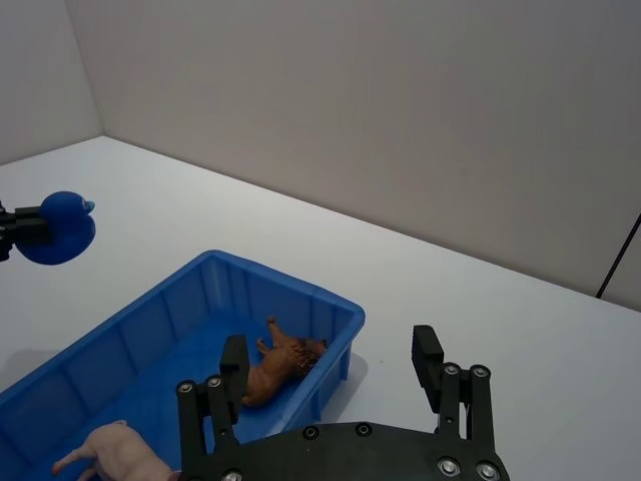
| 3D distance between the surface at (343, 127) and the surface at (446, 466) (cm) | 48.8 |
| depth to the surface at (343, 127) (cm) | 54.0 |
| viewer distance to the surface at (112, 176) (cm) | 70.5 |
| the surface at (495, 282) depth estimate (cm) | 46.5 |
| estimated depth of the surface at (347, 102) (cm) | 51.8 |
